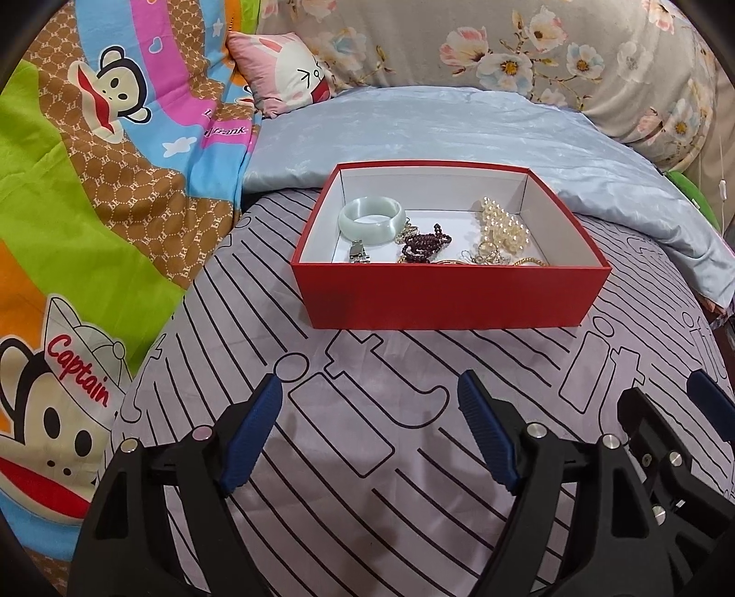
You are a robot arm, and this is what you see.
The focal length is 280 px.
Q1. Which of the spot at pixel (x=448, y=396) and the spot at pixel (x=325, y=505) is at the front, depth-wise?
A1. The spot at pixel (x=325, y=505) is closest.

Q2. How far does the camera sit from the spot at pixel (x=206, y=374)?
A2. 0.189 metres.

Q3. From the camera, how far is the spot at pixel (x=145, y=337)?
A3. Roughly 0.231 metres.

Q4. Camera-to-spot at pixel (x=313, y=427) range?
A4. That's 0.164 metres.

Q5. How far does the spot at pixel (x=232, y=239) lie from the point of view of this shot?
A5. Estimated at 0.317 metres.

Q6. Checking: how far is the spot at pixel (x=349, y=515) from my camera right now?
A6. Maybe 0.126 metres.

